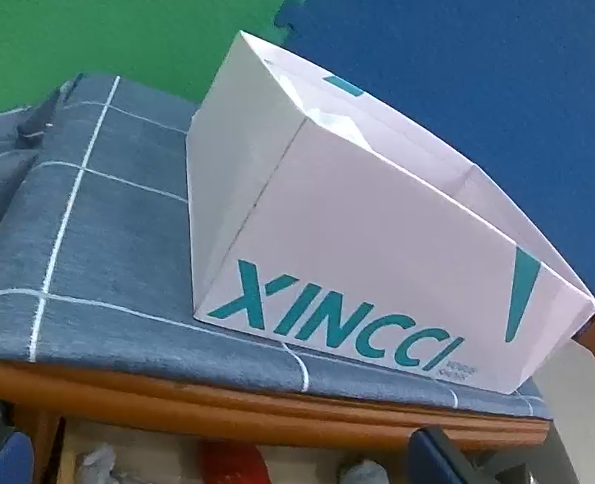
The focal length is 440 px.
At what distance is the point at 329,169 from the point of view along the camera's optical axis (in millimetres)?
181

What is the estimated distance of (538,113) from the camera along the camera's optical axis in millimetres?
620

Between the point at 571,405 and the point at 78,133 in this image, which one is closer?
the point at 78,133

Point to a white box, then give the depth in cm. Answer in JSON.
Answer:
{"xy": [367, 236], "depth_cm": 20.5}

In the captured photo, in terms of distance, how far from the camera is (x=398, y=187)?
0.191 m

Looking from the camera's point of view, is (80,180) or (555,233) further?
(555,233)

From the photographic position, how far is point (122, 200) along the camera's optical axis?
0.869 ft

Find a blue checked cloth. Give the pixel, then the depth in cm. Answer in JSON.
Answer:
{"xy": [107, 215], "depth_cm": 24.4}

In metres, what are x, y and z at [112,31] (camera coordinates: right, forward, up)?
(-0.216, 0.475, 0.271)

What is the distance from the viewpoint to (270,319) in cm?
22.6

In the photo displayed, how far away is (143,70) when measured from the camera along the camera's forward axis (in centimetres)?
51.1

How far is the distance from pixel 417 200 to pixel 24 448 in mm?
179

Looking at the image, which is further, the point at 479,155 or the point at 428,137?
the point at 479,155

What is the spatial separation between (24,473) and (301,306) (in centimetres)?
15.9

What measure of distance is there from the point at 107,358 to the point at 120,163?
0.179m

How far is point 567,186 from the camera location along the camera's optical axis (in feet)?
2.292

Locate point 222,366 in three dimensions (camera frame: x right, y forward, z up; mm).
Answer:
(-33, 191, -56)

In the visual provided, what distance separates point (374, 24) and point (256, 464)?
530 millimetres

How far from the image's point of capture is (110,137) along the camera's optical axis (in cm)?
32.4
